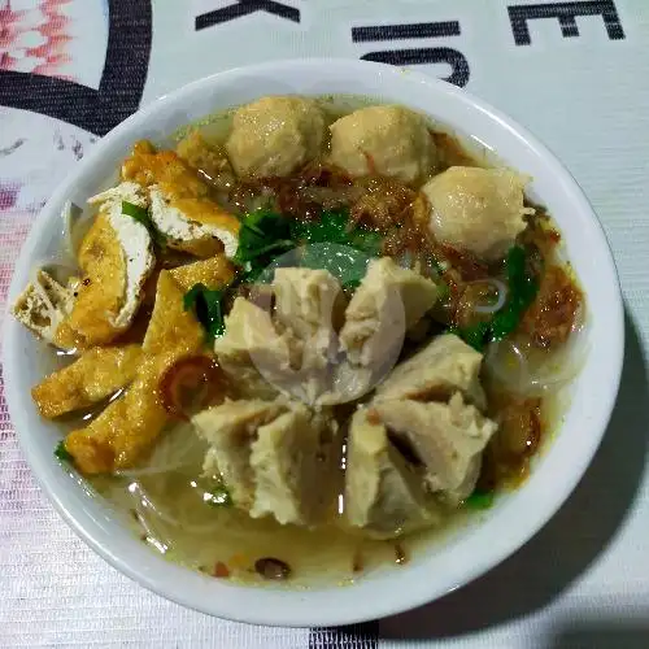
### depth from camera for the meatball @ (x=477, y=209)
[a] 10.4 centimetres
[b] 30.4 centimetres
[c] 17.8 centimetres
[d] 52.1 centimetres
b

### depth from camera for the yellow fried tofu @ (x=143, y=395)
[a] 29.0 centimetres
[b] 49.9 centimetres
a

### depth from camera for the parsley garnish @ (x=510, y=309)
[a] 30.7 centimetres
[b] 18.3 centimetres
a

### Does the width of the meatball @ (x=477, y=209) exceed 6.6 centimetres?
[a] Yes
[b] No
b

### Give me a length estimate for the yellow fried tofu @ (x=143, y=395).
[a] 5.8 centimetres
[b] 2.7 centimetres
a

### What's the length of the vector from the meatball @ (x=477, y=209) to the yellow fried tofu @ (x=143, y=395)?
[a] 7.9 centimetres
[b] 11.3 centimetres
b

